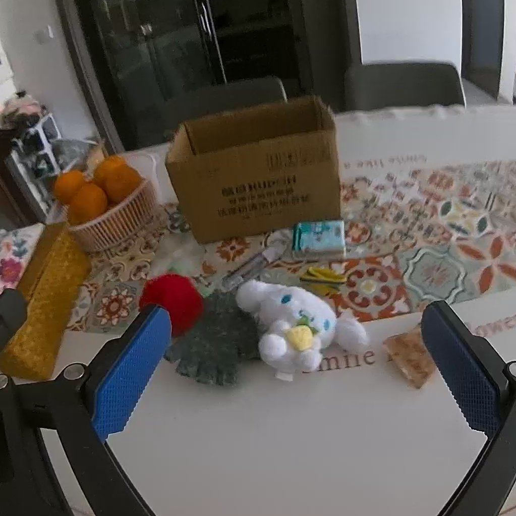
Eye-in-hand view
### Is the snack wrapper's pixel x-coordinate greater than half the image width?
yes

### In a left-to-right mirrored copy of this picture, which half holds the snack wrapper: right or left?
left

### A tray lid slides in from the camera's right side. Which is hidden last: the dark green knitted glove or the white plush dog?
the dark green knitted glove

### Suppose the teal tissue pack and the snack wrapper were aligned directly in front of the lens, one behind the other. Which would be hidden, the snack wrapper or the teal tissue pack?
the teal tissue pack

### Suppose a calibration error shifted a marker from the teal tissue pack to the dark green knitted glove. In which direction is the shift, left or right?
left

